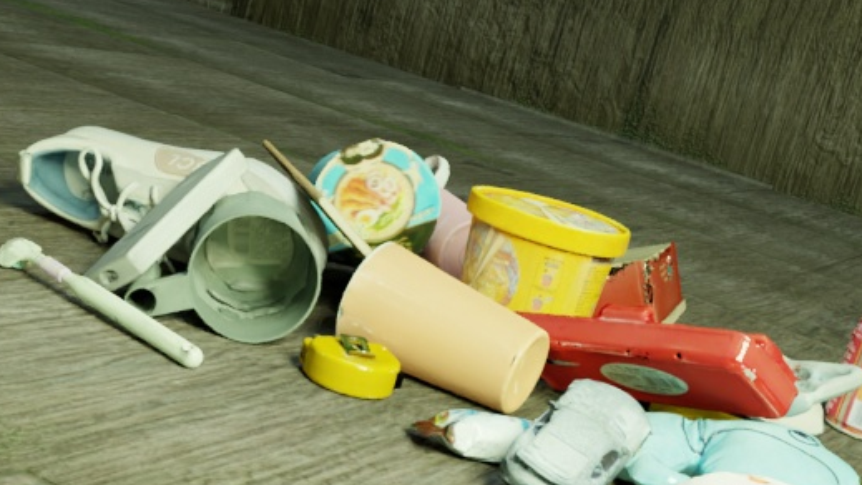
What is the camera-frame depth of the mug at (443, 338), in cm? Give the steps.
Opposite edges: (349, 278), (534, 386)
Physical size across the view ≈ 13.8 cm
Size in the image = √((534 - 349)² + (386 - 278)²) = 214 px
Focal length ≈ 1520 px
Distance from the camera = focal length × physical size / size in the image = 1520 × 13.8 / 214 = 98.0 cm
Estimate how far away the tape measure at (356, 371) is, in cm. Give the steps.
Opposite edges: (300, 349), (397, 380)
Physical size across the view ≈ 6.2 cm
Size in the image = √((397 - 300)² + (380 - 349)²) = 102 px
Distance from the camera = focal length × physical size / size in the image = 1520 × 6.2 / 102 = 92.4 cm
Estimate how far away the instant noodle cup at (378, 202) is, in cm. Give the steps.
Opposite edges: (309, 172), (447, 172)
Physical size across the view ≈ 11.9 cm
Size in the image = 447 - 309 = 138 px
Distance from the camera = focal length × physical size / size in the image = 1520 × 11.9 / 138 = 131.1 cm
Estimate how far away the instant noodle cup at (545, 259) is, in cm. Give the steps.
Opposite edges: (465, 249), (627, 249)
Physical size across the view ≈ 11.7 cm
Size in the image = 627 - 465 = 162 px
Distance from the camera = focal length × physical size / size in the image = 1520 × 11.7 / 162 = 109.8 cm
